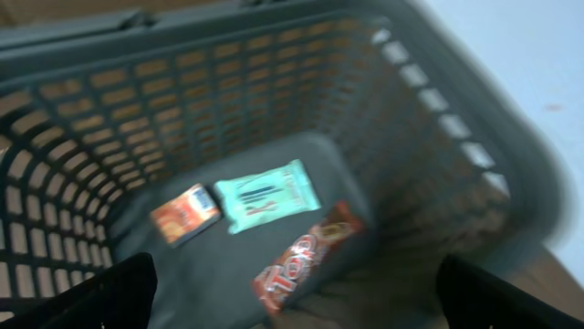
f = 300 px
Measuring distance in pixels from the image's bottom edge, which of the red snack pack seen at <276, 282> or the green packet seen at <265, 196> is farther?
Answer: The green packet
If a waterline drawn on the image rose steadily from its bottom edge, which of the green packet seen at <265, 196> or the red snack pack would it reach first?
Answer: The red snack pack
